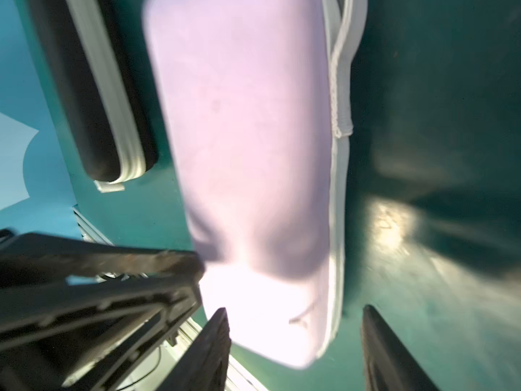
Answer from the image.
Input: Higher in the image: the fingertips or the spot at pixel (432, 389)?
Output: the fingertips
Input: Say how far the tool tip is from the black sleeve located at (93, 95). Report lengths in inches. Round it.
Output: roughly 9in
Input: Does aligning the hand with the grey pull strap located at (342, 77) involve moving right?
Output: yes
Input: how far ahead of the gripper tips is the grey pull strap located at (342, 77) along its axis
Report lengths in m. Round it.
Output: roughly 0.04m
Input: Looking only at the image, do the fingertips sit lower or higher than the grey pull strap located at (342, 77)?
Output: lower
